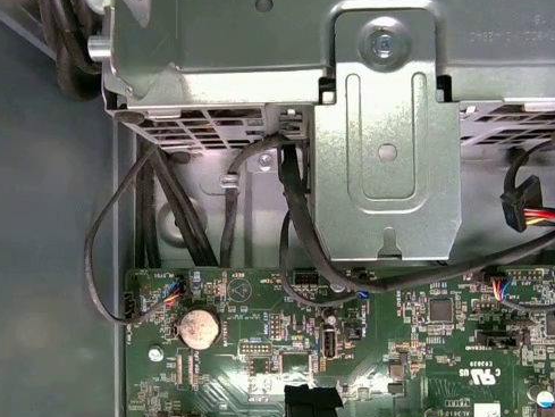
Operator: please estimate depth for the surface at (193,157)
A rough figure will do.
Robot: That's 25 centimeters.
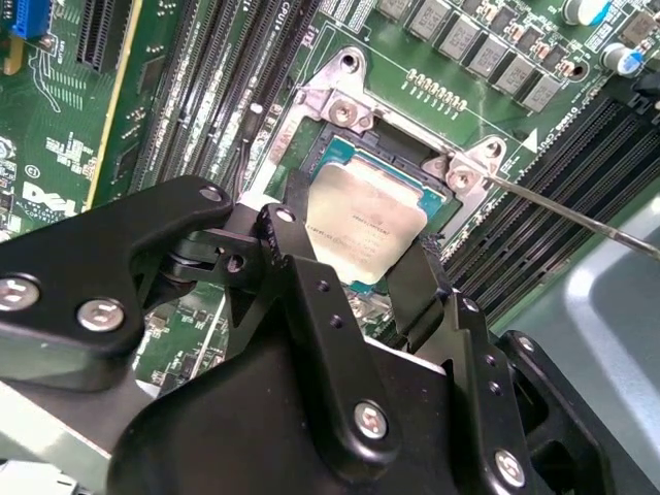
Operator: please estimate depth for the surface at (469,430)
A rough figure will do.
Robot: That's 7 centimeters.
